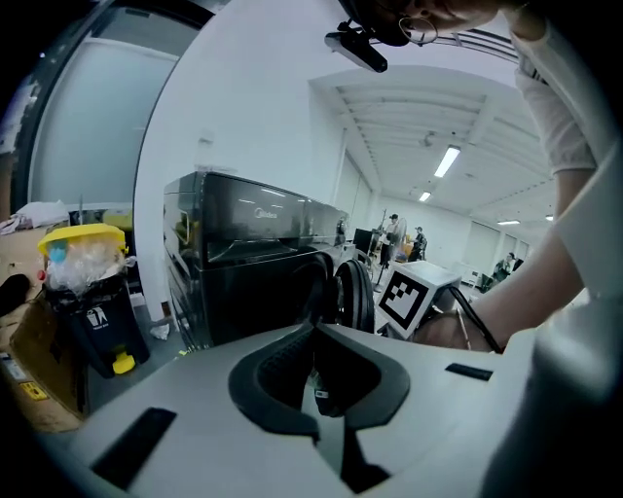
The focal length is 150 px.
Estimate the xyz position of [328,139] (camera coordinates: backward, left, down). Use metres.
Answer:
(-1.759, -0.238, -1.572)

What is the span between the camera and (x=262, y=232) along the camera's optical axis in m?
0.25

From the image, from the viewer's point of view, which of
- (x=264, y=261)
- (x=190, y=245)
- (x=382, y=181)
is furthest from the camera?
(x=382, y=181)

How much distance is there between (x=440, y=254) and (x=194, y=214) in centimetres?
646.9

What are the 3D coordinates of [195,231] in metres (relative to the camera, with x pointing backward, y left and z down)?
(-0.178, 0.167, -0.029)

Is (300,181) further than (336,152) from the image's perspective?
No

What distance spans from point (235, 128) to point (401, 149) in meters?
3.49

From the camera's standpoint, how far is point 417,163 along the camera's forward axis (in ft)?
9.68

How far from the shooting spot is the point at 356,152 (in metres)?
2.77

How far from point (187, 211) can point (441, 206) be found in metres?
6.63

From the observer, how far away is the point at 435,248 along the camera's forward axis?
14.641 ft

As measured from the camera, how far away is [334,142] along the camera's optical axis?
190.6cm

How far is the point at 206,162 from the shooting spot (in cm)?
76.1

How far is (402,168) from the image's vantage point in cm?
357.1

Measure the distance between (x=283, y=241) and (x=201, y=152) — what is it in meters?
0.98

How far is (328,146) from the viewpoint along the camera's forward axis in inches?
71.83

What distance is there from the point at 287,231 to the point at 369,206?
18.615 ft

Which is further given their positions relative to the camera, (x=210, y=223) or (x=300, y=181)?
(x=300, y=181)

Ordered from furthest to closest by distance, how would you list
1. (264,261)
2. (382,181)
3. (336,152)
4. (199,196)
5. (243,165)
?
(382,181)
(336,152)
(243,165)
(264,261)
(199,196)

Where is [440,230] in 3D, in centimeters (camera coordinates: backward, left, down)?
(-436.6, -475.8, -78.6)

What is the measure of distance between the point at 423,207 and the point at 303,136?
17.688 feet

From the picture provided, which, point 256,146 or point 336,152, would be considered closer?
point 256,146

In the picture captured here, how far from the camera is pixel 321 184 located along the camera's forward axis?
6.634 ft
